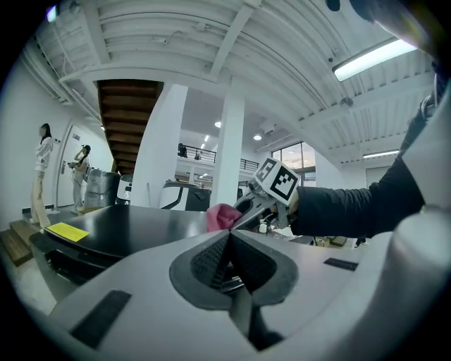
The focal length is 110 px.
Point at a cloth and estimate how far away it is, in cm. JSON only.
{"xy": [220, 218], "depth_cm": 20.4}
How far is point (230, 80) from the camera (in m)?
1.24
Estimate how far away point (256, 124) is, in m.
5.43
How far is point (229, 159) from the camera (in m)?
1.10
